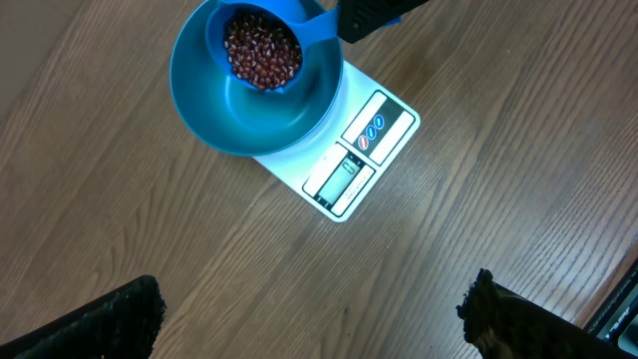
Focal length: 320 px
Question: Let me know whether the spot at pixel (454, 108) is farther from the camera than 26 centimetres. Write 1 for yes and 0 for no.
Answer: 1

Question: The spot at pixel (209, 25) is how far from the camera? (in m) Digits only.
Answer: 0.258

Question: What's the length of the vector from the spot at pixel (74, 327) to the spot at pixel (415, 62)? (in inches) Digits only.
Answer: 15.3

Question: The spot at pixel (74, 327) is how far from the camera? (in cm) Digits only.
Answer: 6.4

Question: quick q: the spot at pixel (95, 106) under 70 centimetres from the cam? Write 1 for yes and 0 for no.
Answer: 1

